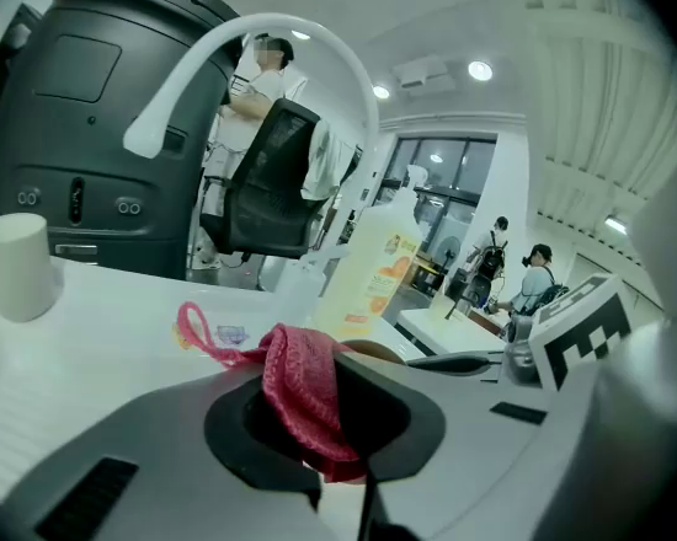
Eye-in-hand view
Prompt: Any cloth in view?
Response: yes

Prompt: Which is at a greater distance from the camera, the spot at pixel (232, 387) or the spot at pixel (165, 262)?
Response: the spot at pixel (165, 262)

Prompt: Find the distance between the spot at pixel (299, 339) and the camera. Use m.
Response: 0.094 metres

